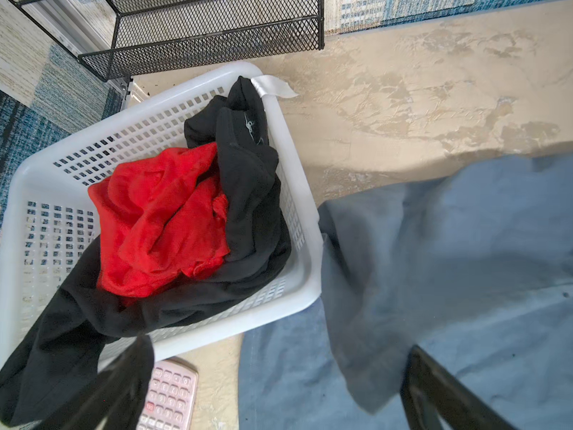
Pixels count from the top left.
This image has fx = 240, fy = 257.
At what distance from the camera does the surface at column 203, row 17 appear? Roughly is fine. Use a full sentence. The scene depth at the surface at column 203, row 17 is 37cm.
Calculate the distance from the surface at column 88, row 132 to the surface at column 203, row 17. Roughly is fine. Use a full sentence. The straight-line distance between the surface at column 88, row 132 and the surface at column 203, row 17 is 24cm.
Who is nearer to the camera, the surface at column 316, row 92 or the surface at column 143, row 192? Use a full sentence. Looking at the surface at column 316, row 92 and the surface at column 143, row 192, the camera sits closer to the surface at column 143, row 192.
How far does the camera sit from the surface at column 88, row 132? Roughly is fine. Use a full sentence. The camera sees the surface at column 88, row 132 at a depth of 28cm.
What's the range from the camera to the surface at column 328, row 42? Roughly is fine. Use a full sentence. The range from the camera to the surface at column 328, row 42 is 39cm.
